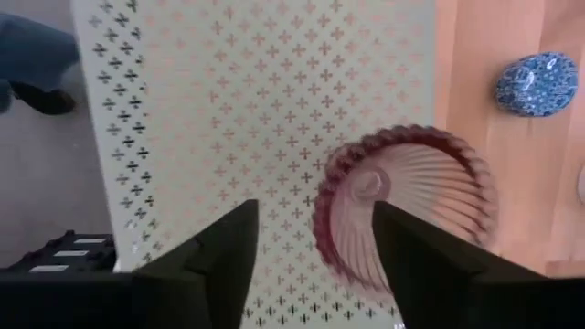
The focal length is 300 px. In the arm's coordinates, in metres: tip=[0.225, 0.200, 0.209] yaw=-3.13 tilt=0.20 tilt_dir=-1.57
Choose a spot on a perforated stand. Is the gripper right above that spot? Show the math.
Perforated stand: pixel (229, 110)
Spot straight below the gripper: (307, 170)
Gap right in the picture: about -0.049 m
Gap up in the picture: about 0.039 m
Picture right, in the arm's axes = (cos(yaw), sin(yaw)) = (cos(-3.13), sin(-3.13)) = (-1.000, -0.012)
Picture up, in the arm's axes = (-sin(yaw), cos(yaw)) = (0.012, -1.000)
Move = gap right * picture right + gap up * picture up = -0.049 * (-1.000, -0.012) + 0.039 * (0.012, -1.000) = (0.049, -0.038) m
New position = tip + move = (0.225, 0.200) + (0.049, -0.038) = (0.274, 0.162) m
Length of the move = sqrt(0.049^2 + (-0.038)^2) = 0.062 m
Lined up (within 0.02 m)? 0.062 >= 0.02, so no
